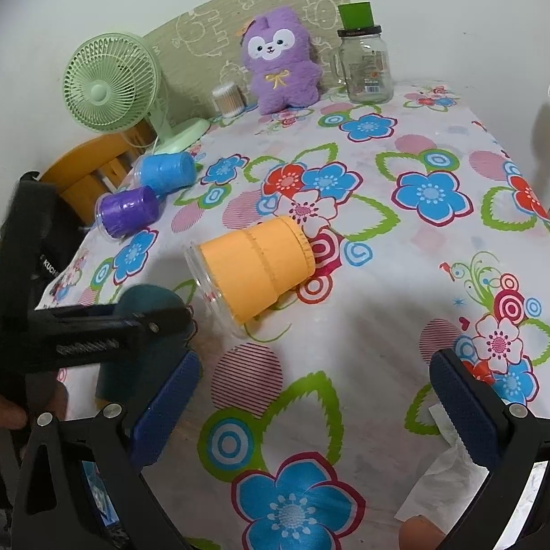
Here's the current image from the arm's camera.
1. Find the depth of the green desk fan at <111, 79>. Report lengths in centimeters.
Roughly 29.2 centimeters from the viewpoint.
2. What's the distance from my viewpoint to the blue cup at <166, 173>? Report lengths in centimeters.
Estimated at 34.2 centimeters.
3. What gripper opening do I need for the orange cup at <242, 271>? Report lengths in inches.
The orange cup at <242, 271>: about 2.2 inches.
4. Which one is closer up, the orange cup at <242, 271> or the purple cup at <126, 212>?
Closer: the orange cup
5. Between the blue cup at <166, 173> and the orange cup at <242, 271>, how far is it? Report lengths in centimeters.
That's roughly 27.6 centimeters.
